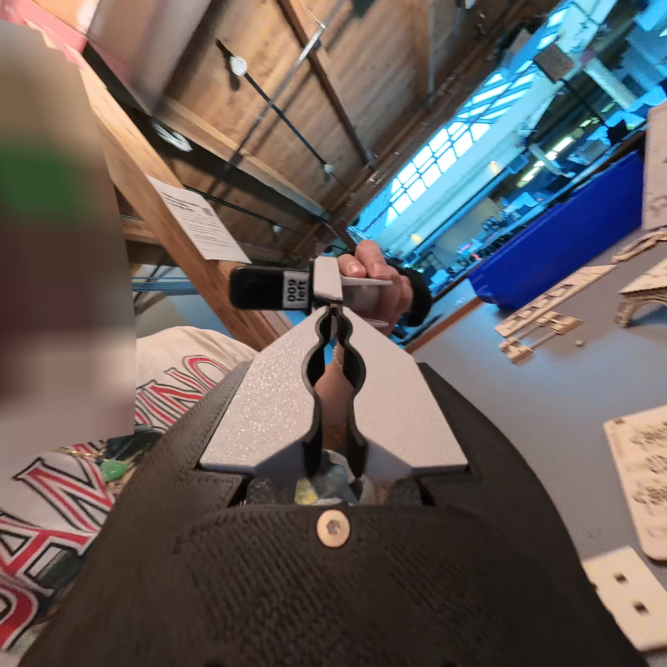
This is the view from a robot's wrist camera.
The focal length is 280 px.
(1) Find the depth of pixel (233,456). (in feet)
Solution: 0.2
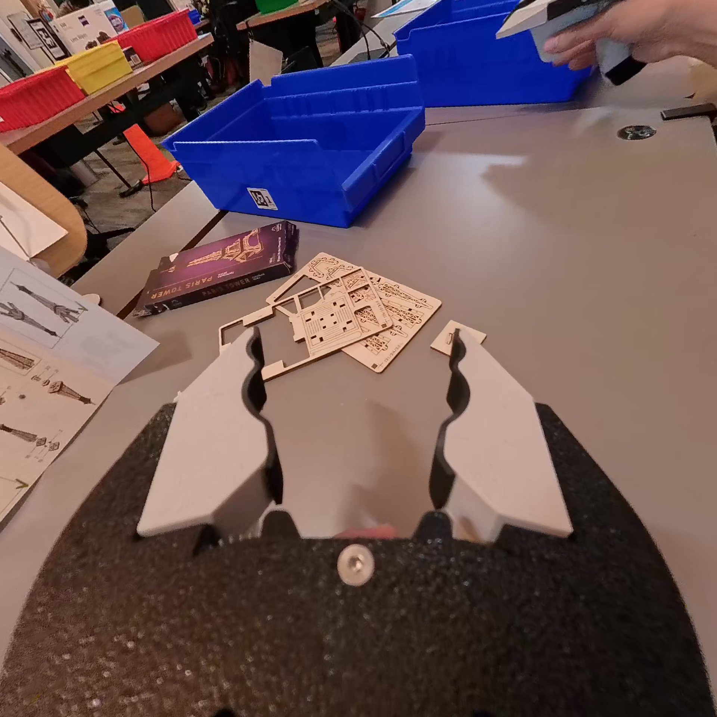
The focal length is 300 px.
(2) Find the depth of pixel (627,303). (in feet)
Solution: 0.8
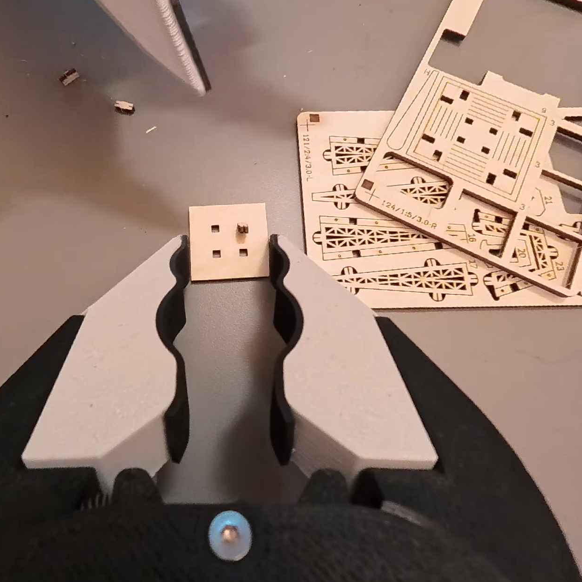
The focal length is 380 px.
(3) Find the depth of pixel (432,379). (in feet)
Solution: 0.3
